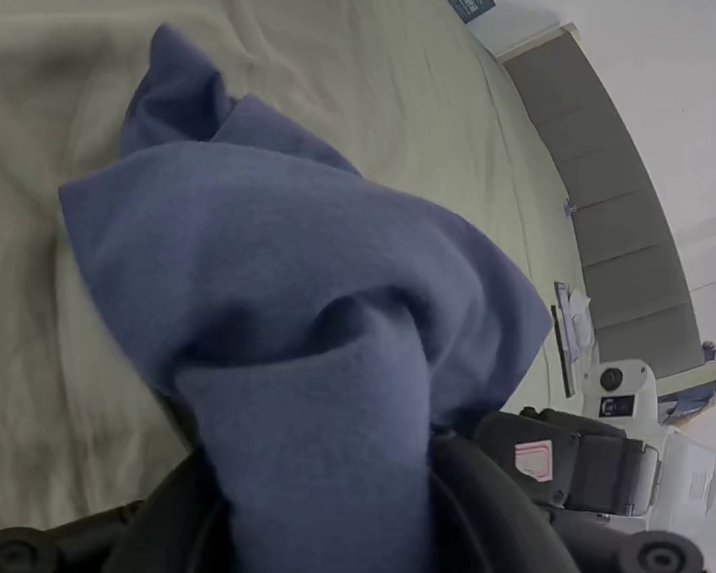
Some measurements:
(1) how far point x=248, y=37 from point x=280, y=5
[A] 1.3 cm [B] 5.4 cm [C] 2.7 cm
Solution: B
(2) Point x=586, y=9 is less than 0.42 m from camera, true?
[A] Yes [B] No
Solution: B
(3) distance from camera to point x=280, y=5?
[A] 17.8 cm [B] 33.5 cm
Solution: A
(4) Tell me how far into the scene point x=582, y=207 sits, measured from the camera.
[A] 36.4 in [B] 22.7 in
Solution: A
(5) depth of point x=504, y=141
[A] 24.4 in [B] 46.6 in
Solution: A
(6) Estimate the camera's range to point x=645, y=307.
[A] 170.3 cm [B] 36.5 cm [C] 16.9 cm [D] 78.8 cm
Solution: D
